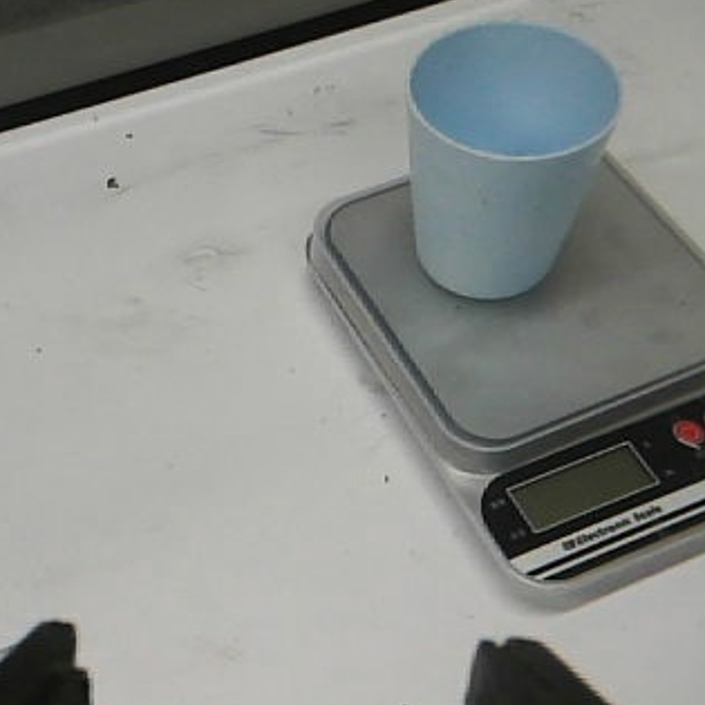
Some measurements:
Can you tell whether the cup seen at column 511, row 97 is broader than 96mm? No.
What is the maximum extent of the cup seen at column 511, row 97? That's around 99mm.
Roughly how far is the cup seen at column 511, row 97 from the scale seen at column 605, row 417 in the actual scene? About 128mm apart.
